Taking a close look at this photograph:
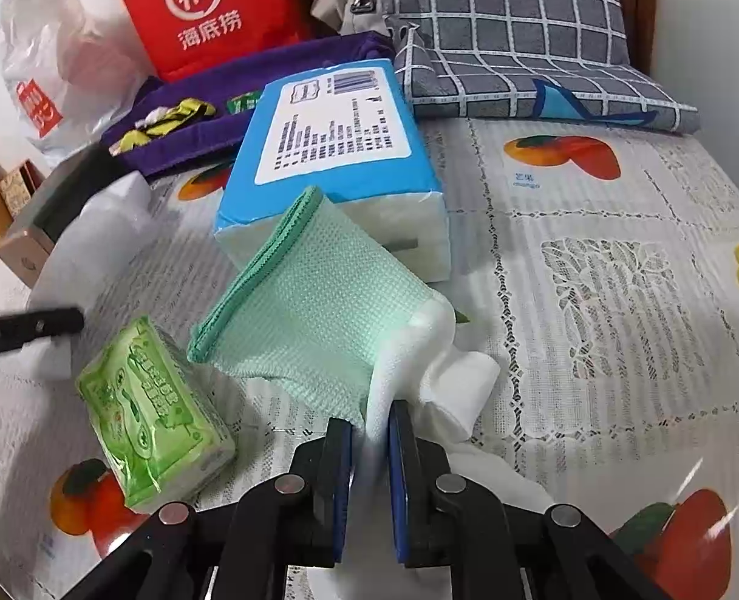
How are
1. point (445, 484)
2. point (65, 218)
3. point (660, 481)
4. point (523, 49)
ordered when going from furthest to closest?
point (523, 49) → point (65, 218) → point (660, 481) → point (445, 484)

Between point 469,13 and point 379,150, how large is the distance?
0.29 metres

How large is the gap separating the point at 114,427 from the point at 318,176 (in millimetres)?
134

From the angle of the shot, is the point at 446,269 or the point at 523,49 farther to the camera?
the point at 523,49

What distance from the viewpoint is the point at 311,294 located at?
11.3 cm

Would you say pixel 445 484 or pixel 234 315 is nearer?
pixel 445 484

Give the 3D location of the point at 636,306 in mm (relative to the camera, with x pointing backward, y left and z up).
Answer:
(-143, -124, -2)

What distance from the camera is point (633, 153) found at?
21.1 centimetres

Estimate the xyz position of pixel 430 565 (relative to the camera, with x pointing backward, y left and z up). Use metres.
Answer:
(-0.059, -0.012, -0.052)

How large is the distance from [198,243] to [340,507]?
0.20m

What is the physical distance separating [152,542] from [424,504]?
0.06 meters

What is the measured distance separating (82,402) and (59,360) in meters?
0.04

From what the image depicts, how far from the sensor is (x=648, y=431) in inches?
4.31

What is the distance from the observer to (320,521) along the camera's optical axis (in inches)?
2.61

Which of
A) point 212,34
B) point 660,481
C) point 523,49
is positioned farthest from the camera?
point 212,34

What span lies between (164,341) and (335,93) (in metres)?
0.15

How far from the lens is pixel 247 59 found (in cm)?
38.5

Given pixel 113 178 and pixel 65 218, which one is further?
pixel 113 178

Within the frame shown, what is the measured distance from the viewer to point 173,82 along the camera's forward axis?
0.40m

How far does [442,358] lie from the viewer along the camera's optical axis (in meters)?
0.12

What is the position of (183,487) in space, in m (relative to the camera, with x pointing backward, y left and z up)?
(-0.118, 0.072, -0.071)

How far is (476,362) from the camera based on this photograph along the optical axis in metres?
0.13

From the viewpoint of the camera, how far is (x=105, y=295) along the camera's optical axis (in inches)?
8.39
